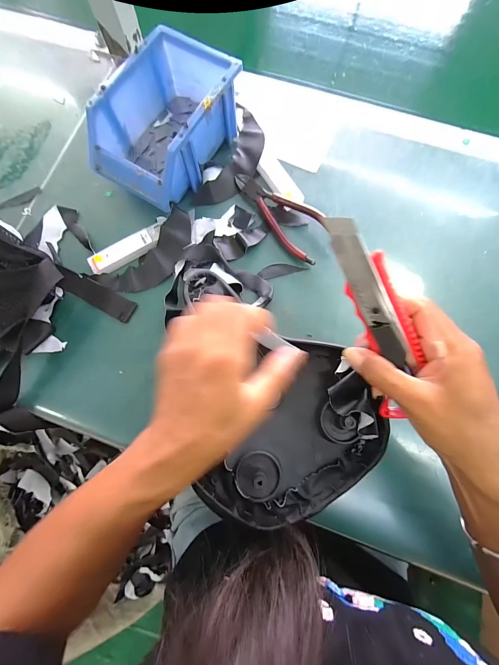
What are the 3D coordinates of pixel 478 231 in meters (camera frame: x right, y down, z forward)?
(0.285, -0.126, 0.348)

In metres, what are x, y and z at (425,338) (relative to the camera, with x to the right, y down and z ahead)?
(0.118, 0.004, 0.187)

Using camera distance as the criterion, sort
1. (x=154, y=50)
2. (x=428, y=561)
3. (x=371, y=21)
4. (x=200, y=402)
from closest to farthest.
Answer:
(x=200, y=402) < (x=428, y=561) < (x=154, y=50) < (x=371, y=21)

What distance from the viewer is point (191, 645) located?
0.13 m

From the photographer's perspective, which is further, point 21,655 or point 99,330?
point 99,330

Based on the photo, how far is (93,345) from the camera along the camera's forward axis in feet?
1.07

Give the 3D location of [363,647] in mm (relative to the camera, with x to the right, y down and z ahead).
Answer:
(61, 170, 151)

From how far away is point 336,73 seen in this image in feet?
1.41

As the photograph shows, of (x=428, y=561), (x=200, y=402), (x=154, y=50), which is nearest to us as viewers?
(x=200, y=402)

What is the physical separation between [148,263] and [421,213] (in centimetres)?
35.5

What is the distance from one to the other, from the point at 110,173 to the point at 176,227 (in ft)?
0.34

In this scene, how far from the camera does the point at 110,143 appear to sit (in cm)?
34.7

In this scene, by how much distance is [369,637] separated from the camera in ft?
0.50

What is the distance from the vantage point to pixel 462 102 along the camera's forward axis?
134.9cm

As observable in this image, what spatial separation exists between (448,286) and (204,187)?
33.6 cm

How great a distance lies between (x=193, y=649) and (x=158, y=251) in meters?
0.34

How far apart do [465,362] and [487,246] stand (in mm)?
273

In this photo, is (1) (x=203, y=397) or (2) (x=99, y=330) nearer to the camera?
(1) (x=203, y=397)

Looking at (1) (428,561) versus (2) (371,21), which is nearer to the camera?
(1) (428,561)

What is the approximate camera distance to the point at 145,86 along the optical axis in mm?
352

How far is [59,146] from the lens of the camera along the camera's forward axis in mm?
395

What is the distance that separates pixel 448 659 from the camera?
0.14m

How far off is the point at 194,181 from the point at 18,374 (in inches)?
11.92
